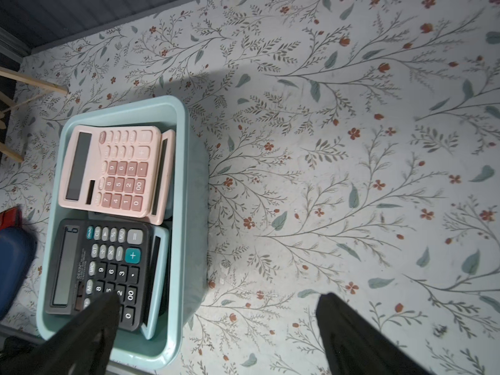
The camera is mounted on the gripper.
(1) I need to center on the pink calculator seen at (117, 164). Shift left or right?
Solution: left
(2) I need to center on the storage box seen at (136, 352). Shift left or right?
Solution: left
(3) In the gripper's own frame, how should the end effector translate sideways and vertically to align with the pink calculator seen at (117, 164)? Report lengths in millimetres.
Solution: left 148 mm, down 23 mm
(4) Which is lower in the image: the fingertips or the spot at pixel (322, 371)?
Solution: the spot at pixel (322, 371)
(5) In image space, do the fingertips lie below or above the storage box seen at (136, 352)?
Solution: above
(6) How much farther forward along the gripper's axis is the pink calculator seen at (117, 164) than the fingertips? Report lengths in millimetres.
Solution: 216 mm
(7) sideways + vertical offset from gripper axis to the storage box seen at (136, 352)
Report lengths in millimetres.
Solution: left 92 mm, down 169 mm
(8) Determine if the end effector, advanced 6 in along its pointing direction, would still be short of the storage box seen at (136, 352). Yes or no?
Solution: no
